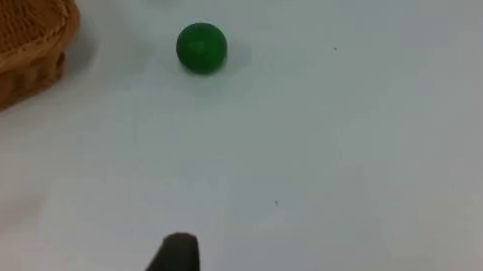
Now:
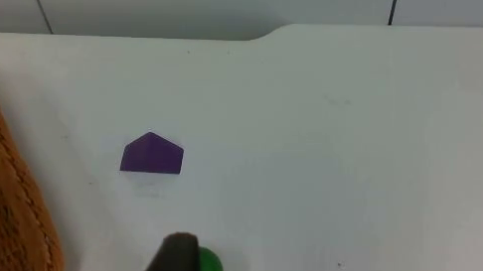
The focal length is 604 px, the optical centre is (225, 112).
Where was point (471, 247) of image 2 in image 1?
[458, 33]
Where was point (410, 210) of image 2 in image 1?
[402, 9]
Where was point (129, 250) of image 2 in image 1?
[140, 40]
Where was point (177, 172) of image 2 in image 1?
out of view
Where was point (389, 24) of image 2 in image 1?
out of view
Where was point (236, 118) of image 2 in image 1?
out of view
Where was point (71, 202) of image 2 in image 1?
[85, 7]
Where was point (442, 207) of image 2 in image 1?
[432, 7]
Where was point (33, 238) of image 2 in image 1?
[51, 19]
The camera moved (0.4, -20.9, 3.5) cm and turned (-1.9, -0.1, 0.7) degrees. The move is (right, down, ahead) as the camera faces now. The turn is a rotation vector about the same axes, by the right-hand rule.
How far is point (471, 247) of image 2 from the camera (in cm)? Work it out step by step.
Same point in image 1: (458, 33)
Lens distortion: small
Corrected for the turn = (458, 33) rotated by (1.9, 0.1, -0.7) degrees = (459, 10)
Parallax in y = 10 - 247 = -237 px
Pixels from centre = 10 - 112 = -102 px
Depth = (focal length × move down - pixels from centre × move ahead) / parallax = (604 × (-20.9) - (-102) × 3.5) / (-237) = (-12623.6 - (-357)) / (-237) = -12266.6 / (-237) = 51.8 cm
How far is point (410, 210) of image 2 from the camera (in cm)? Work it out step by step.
Same point in image 1: (402, 9)
Lens distortion: small
Corrected for the turn = (402, 9) rotated by (1.9, 0.1, -0.7) degrees = (403, -14)
Parallax in y = -14 - 210 = -224 px
Pixels from centre = -14 - 112 = -126 px
Depth = (focal length × move down - pixels from centre × move ahead) / parallax = (604 × (-20.9) - (-126) × 3.5) / (-224) = (-12623.6 - (-441)) / (-224) = -12182.6 / (-224) = 54.4 cm
